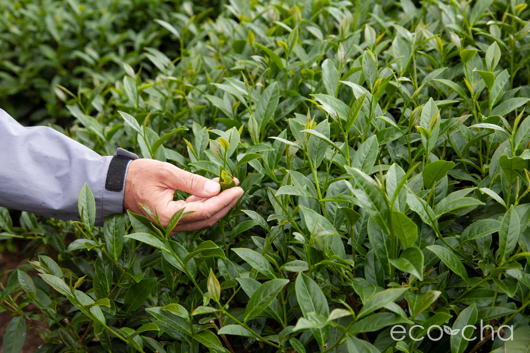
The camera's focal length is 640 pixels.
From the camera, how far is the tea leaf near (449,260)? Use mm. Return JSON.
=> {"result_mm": 832}
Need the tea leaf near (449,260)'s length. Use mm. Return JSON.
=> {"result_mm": 64}
